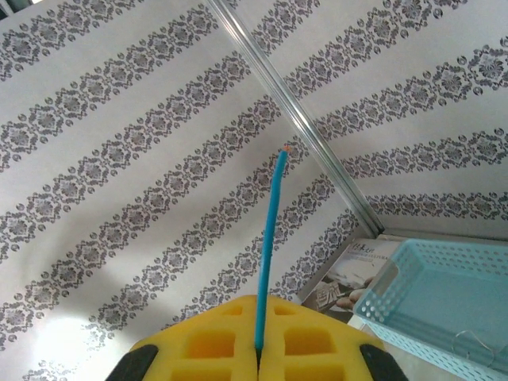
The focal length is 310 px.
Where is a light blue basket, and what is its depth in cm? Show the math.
Position in the image: (438, 290)
Edges: (431, 240), (431, 362)
Span in the image = 362 - 240 = 122 px
Actual span ≈ 22.6 cm
Depth = focal length · actual span / span in the image = 310 · 22.6 / 122 = 57.4 cm
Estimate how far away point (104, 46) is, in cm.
67.4
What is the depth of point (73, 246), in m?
0.654
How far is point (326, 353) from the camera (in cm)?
6.8
